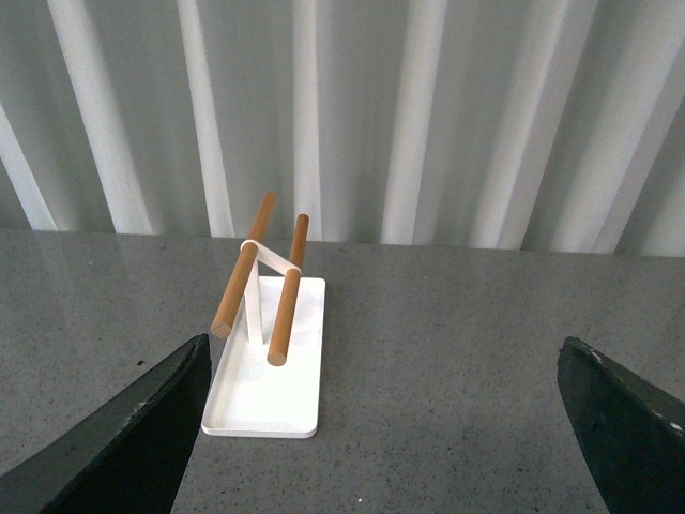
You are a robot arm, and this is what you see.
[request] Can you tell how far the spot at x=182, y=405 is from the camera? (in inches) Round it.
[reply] about 3 inches
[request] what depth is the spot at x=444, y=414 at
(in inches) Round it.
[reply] about 17 inches
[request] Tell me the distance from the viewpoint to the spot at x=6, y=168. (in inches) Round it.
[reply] about 26 inches
